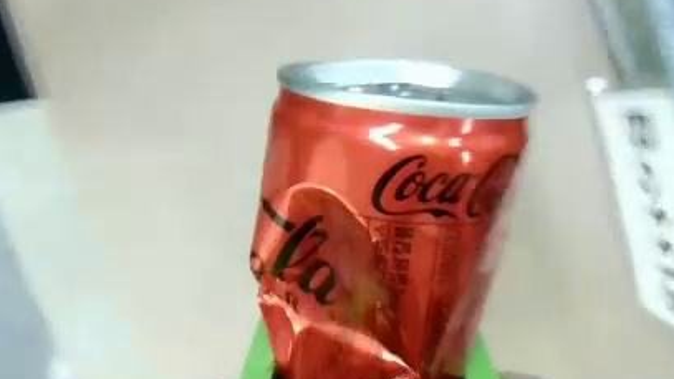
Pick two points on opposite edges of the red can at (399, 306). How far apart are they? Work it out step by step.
Physical span ≈ 4.2 cm
Edge pixels: (261, 285), (477, 319)
Apparent span = √((477 − 261)² + (319 − 285)²) = 219 px
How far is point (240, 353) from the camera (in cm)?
34.4
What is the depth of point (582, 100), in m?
0.252
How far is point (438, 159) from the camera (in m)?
0.094
